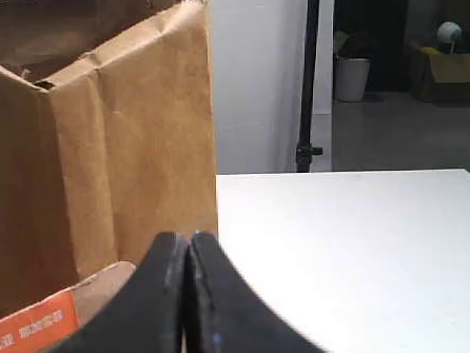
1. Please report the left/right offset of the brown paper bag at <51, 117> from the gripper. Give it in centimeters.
Left 5.6 cm.
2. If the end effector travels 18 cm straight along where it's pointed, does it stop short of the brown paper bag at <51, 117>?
No.
